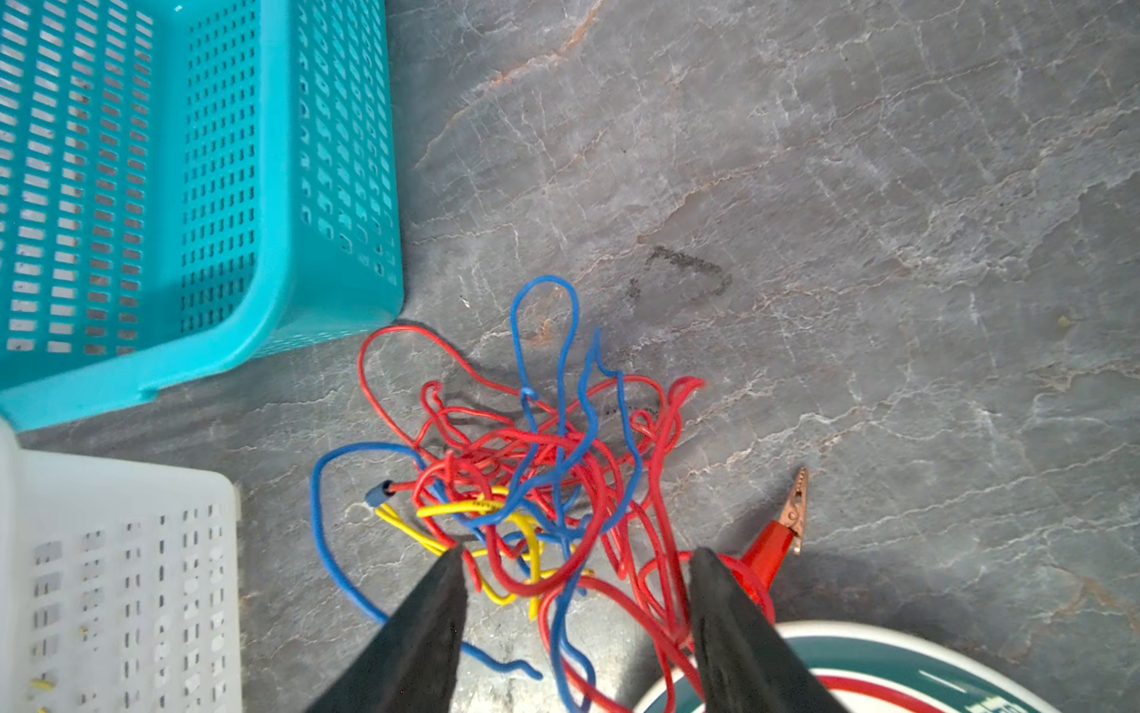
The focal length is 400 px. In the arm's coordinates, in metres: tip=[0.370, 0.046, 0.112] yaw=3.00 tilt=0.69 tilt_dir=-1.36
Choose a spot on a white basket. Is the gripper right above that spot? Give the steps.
White basket: at (116, 533)
Spot straight below the gripper: (597, 536)
Offset right in the image ≈ -0.212 m
Offset up in the image ≈ -0.013 m
Image right, in the arm's axes = (cos(yaw), sin(yaw)) = (cos(3.00), sin(3.00)) = (-0.990, 0.141)
Image up, in the arm's axes = (-sin(yaw), cos(yaw)) = (-0.141, -0.990)
Move = offset right × image right + offset up × image up = -0.212 × (-0.990, 0.141) + (-0.013) × (-0.141, -0.990) = (0.212, -0.017) m
New position = tip + move = (0.370, 0.046) + (0.212, -0.017) = (0.582, 0.029) m
Length of the move = √(0.212² + (-0.017)²) = 0.213 m
Lined up (within 0.02 m)? 0.213 ≥ 0.02, so no
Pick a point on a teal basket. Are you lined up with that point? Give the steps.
Teal basket: at (199, 229)
Spot straight below the gripper: (597, 536)
Offset right in the image ≈ -0.299 m
Offset up in the image ≈ 0.156 m
Image right, in the arm's axes = (cos(yaw), sin(yaw)) = (cos(3.00), sin(3.00)) = (-0.990, 0.141)
Image up, in the arm's axes = (-sin(yaw), cos(yaw)) = (-0.141, -0.990)
Move = offset right × image right + offset up × image up = -0.299 × (-0.990, 0.141) + 0.156 × (-0.141, -0.990) = (0.274, -0.197) m
New position = tip + move = (0.370, 0.046) + (0.274, -0.197) = (0.644, -0.151) m
Length of the move = √(0.274² + (-0.197)²) = 0.337 m
Lined up (within 0.02 m)? 0.337 ≥ 0.02, so no
